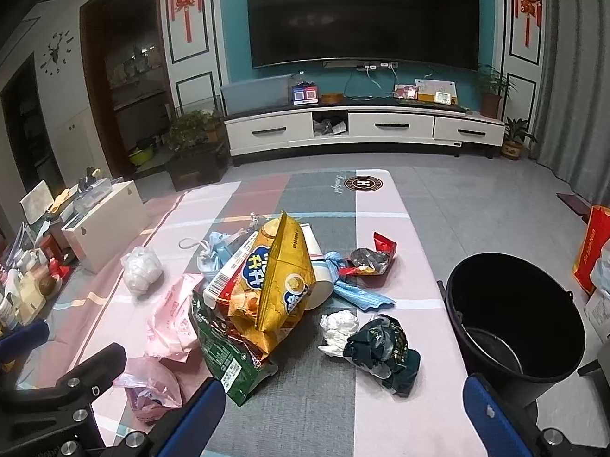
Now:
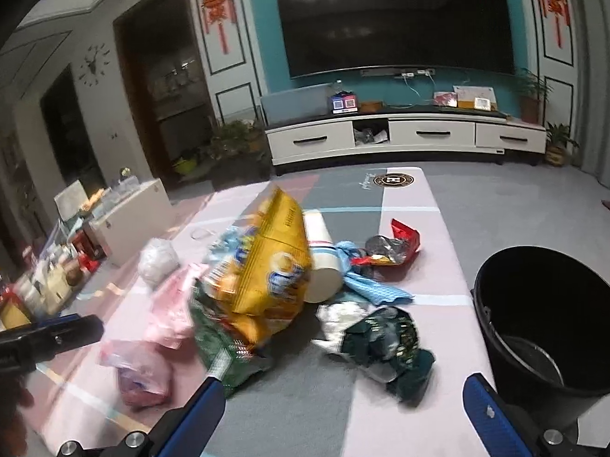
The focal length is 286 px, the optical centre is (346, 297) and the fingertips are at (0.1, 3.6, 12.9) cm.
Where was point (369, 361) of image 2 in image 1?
[372, 364]
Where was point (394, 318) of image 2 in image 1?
[389, 326]
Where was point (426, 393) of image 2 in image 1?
[415, 386]
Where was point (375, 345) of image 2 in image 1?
[377, 350]
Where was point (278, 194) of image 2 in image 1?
[283, 217]
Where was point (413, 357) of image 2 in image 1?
[404, 357]
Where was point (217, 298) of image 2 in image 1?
[225, 313]
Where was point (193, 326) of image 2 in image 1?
[199, 338]
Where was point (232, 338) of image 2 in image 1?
[243, 349]
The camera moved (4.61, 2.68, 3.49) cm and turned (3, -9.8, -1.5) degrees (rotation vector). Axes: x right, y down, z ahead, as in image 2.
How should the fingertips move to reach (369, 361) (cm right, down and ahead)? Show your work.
Match in image 1: (372, 364)
Lens distortion: small
Corrected for the turn = (372, 364) rotated by (-3, 9.8, 1.5) degrees = (421, 384)
Parallax in x = 421 - 369 = 52 px
Pixels from centre = 421 - 346 = 75 px
Depth = (focal length * move right - pixels from centre * move ahead) / parallax = (286 * 4.61 - 75 * 3.49) / 52 = (1318.46 - 261.75) / 52 = 1056.71 / 52 = 20.3 cm
Right of the camera = (x - centre x) * depth / focal length = (369 - 346) * 20.3 / 286 = 1.6 cm
Down from the camera = (y - centre y) * depth / focal length = (361 - 297) * 20.3 / 286 = 4.5 cm
Offset = (right, down, depth) - fingertips = (1.6, 4.5, 20.3) - (0.1, 3.6, 12.9) = (1.5, 0.9, 7.4) cm
Is that point where the fingertips would close? no
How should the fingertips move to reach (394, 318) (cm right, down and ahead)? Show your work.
Match in image 1: (389, 326)
Lens distortion: small
Corrected for the turn = (389, 326) rotated by (-3, 9.8, 1.5) degrees = (440, 345)
Parallax in x = 440 - 394 = 46 px
Pixels from centre = 440 - 346 = 94 px
Depth = (focal length * move right - pixels from centre * move ahead) / parallax = (286 * 4.61 - 94 * 3.49) / 46 = (1318.46 - 328.06) / 46 = 990.4 / 46 = 21.5 cm
Right of the camera = (x - centre x) * depth / focal length = (394 - 346) * 21.5 / 286 = 3.6 cm
Down from the camera = (y - centre y) * depth / focal length = (318 - 297) * 21.5 / 286 = 1.6 cm
Offset = (right, down, depth) - fingertips = (3.6, 1.6, 21.5) - (0.1, 3.6, 12.9) = (3.5, -2.0, 8.6) cm
Is that point where the fingertips would close? no
